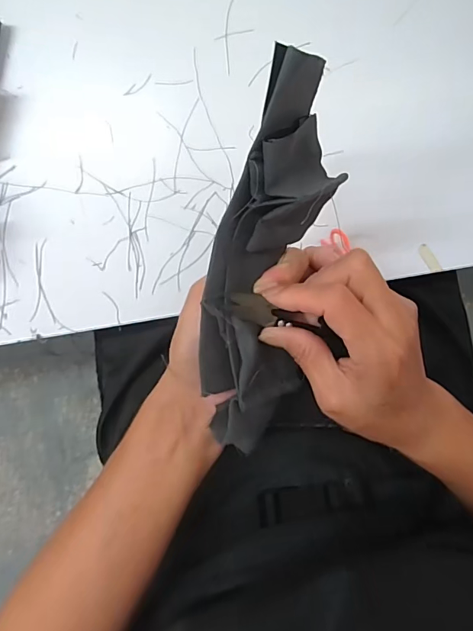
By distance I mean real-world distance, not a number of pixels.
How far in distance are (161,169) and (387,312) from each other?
0.22 m

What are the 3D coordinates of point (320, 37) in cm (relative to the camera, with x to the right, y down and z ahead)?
(6.6, -22.5, 31.5)

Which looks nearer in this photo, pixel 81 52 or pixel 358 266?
pixel 358 266

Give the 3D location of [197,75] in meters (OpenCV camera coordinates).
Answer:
(-0.032, -0.190, 0.326)

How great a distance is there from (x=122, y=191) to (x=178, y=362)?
16.2 cm

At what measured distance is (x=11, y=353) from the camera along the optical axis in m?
1.24

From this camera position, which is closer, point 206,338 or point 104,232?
point 206,338

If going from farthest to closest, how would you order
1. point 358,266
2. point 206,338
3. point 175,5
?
point 175,5
point 206,338
point 358,266

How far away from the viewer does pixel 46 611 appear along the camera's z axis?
0.28 metres

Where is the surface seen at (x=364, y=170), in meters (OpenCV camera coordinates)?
(0.106, -0.121, 0.341)

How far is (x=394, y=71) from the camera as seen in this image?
12.60 inches

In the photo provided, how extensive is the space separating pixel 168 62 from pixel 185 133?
0.06 metres

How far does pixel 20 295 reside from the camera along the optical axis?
373mm

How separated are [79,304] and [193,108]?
17.9cm

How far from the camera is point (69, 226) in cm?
35.7

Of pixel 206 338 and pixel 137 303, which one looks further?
pixel 137 303

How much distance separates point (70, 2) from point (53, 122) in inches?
3.66

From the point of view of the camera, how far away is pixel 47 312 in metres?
0.37

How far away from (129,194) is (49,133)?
2.93 inches

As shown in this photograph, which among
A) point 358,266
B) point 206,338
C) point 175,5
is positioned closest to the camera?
point 358,266

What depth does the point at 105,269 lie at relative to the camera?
364mm

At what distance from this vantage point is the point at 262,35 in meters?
0.32

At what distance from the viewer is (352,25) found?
0.31 metres
